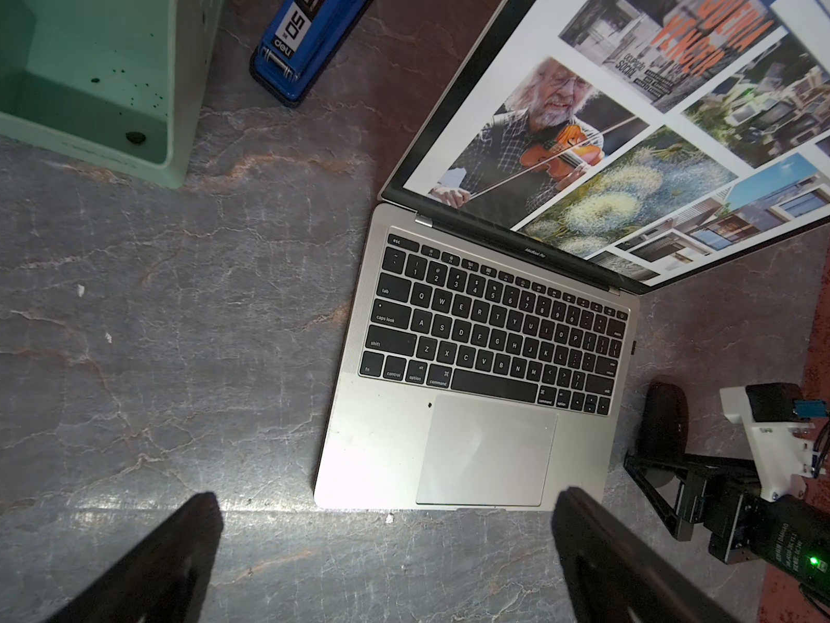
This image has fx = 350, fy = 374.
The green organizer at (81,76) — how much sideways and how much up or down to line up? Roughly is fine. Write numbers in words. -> One hundred seventy millimetres left, one hundred eight millimetres up.
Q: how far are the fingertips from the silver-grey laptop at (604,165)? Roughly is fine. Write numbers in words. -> Two hundred twenty-seven millimetres.
